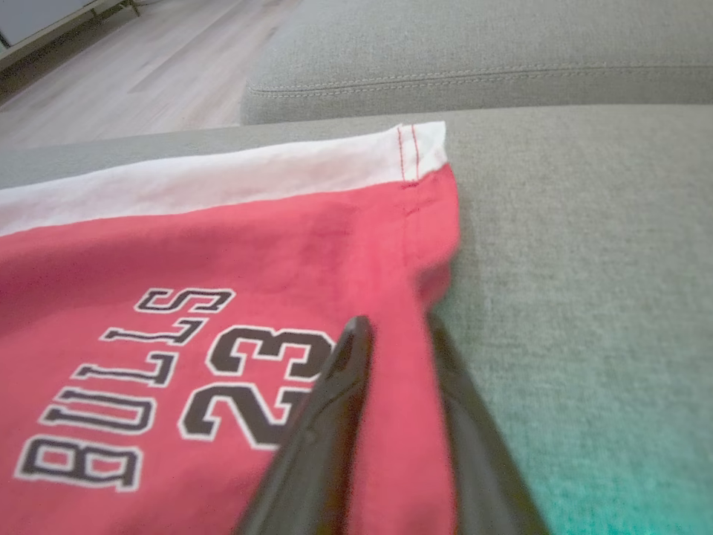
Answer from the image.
please estimate depth for the garment near 137,245
(in mm) Roughly is fine. Answer: 117 millimeters
How much distance separates the camera from the point at 146,46? (in mm) Roughly is fine. Answer: 1897 millimeters
Checking: how far is the point at 146,46 from the garment near 137,245? (in mm) Roughly is fine. Answer: 2272 millimeters
Check whether the distance from the camera to the point at 587,452 is below 140 millimeters. Answer yes or no. Answer: yes
What's the additional depth of the point at 498,50 compared with the point at 339,427? (in mm) Roughly is fine. Answer: 246 millimeters
